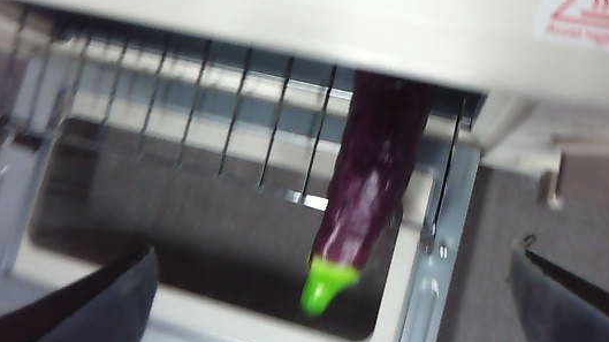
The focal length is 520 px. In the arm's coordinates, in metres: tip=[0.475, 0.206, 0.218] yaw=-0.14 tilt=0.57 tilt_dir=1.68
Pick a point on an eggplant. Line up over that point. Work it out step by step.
Eggplant: at (389, 106)
Going straight down, the gripper lands at: (371, 256)
Gap right in the image ≈ 0.009 m
Gap up in the image ≈ 0.063 m
Image right, in the arm's axes = (cos(yaw), sin(yaw)) = (cos(-0.14), sin(-0.14)) = (0.990, -0.140)
Image up, in the arm's axes = (-sin(yaw), cos(yaw)) = (0.140, 0.990)
Move = gap right · image right + gap up · image up = 0.009 · (0.990, -0.140) + 0.063 · (0.140, 0.990) = (0.018, 0.061) m
Target = tip + move = (0.475, 0.206) + (0.018, 0.061) = (0.493, 0.267) m
Distance to move = √(0.018² + 0.061²) = 0.064 m
Lined up before moving (within 0.02 m)? 0.064 ≥ 0.02, so no
